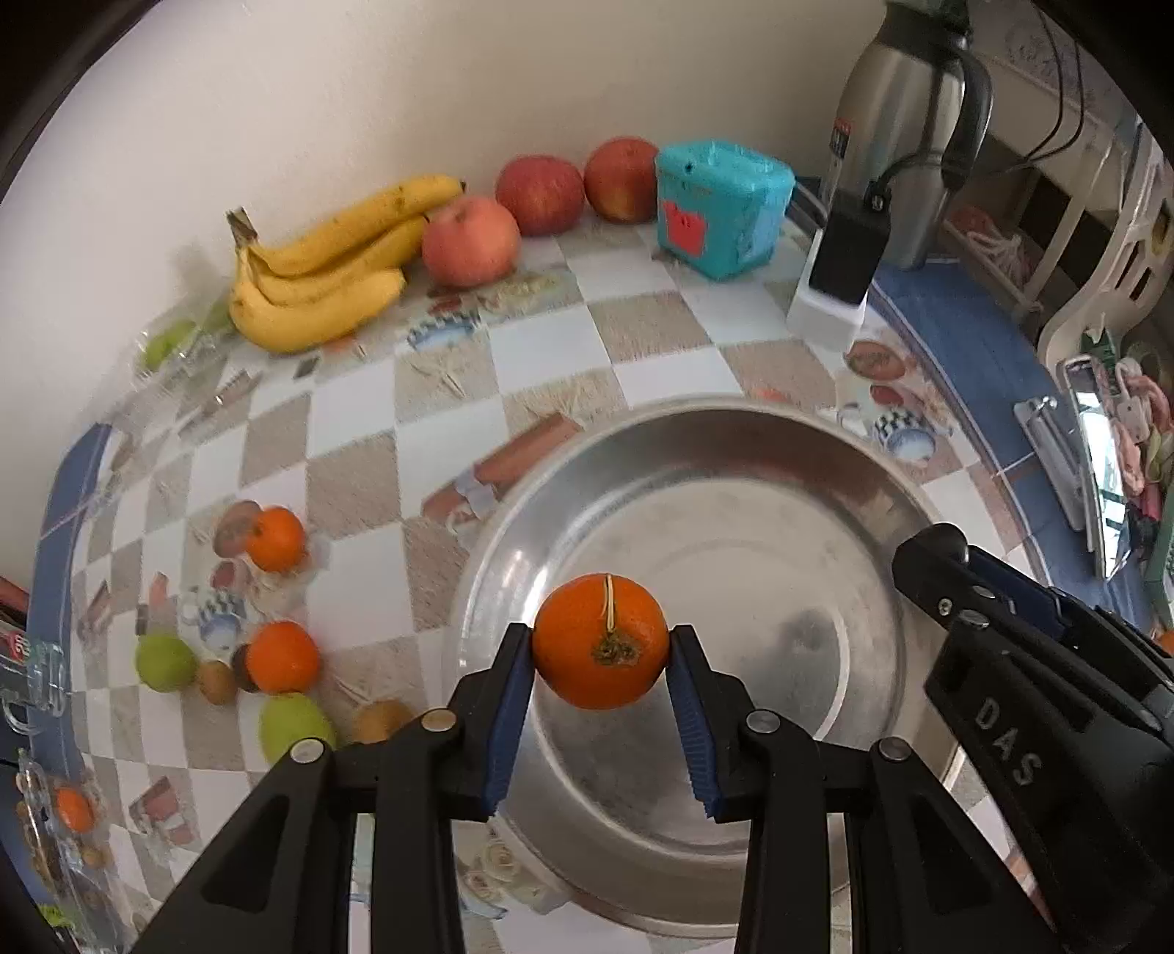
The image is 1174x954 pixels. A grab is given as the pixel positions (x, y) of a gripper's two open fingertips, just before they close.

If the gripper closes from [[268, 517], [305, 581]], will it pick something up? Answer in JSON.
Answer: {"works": true}

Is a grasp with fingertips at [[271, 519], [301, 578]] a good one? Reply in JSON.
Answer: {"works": true}

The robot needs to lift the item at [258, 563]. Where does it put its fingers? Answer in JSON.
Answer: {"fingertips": [[250, 585], [323, 506]]}

